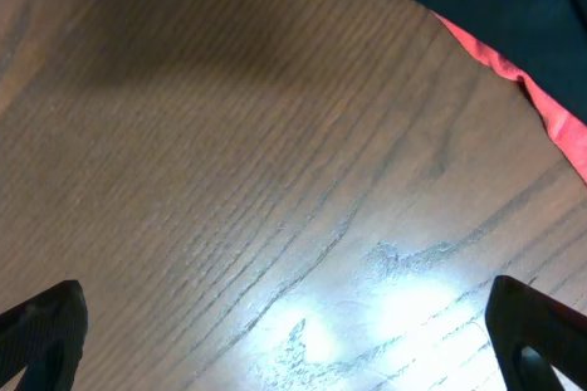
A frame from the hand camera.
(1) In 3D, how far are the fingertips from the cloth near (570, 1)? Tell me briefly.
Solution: I'd put it at 7.4 inches.
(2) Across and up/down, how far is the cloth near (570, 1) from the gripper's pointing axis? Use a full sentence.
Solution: It's 5.0 inches to the right and 2.4 inches up in the gripper's frame.
